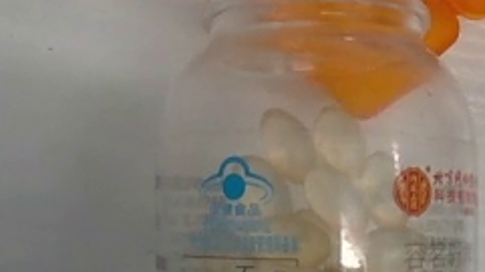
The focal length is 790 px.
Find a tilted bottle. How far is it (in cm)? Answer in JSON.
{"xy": [316, 252], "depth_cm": 10.8}
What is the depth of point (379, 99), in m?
0.112
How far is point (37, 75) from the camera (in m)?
0.178
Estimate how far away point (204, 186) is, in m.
0.112
